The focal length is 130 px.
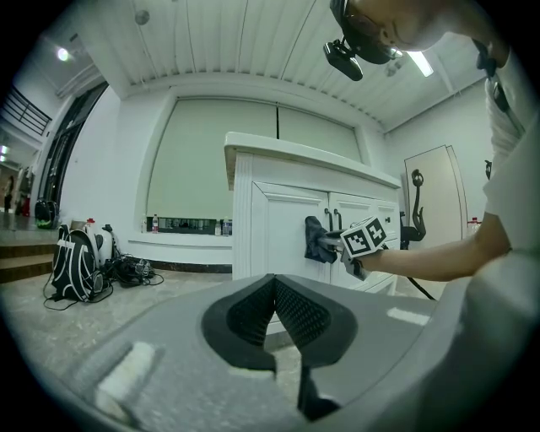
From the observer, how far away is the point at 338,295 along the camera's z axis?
0.225ft

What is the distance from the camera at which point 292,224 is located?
38.1 cm

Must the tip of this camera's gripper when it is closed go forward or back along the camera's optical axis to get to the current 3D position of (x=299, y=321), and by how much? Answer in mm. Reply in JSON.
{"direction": "back", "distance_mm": 39}

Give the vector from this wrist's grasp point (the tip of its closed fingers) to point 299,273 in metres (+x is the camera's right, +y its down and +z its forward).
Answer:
(0.079, 0.138, 0.261)

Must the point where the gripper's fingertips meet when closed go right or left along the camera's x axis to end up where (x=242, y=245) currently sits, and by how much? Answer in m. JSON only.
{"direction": "left", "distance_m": 0.083}

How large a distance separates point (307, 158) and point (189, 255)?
1348 millimetres

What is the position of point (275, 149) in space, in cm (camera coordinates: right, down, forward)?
(1.3, -18.5, 35.0)

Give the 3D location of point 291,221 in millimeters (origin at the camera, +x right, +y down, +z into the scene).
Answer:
(62, 26, 381)

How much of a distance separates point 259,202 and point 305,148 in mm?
236

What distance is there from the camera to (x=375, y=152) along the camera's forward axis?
195.9 cm

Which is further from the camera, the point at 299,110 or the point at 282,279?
the point at 299,110

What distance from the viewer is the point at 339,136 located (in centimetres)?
199.4

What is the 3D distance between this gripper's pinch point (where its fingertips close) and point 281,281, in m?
0.015

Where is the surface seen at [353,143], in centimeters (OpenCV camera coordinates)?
(161.0, -137.6, 206.7)

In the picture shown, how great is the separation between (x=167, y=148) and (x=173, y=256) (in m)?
1.361

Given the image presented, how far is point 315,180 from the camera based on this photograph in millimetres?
419

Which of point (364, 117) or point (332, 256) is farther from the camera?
point (364, 117)

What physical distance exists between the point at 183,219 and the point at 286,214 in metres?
1.435

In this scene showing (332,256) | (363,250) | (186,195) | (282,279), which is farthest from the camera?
(186,195)

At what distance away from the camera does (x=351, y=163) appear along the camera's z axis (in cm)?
44.5

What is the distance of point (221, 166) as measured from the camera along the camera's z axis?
1.451m

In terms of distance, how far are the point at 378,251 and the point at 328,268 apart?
204 mm

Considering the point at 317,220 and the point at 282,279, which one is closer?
the point at 282,279

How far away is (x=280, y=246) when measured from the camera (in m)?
0.363

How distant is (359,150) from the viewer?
81.52 inches

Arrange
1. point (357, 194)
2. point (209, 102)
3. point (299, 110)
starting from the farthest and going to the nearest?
1. point (299, 110)
2. point (209, 102)
3. point (357, 194)

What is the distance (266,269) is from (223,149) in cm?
160.7
